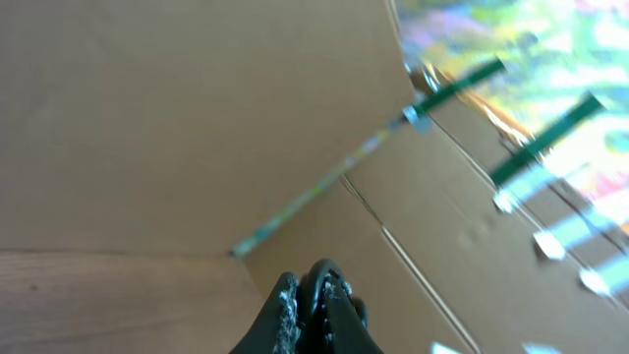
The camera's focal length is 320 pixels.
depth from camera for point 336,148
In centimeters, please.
88.6 centimeters
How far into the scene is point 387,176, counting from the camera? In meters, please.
0.950 meters
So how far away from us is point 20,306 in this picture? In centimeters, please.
47.6 centimeters
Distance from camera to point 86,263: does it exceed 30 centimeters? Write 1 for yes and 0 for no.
1
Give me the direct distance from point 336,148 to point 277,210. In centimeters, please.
27.2 centimeters
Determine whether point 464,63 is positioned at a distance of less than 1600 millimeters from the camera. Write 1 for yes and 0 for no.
1
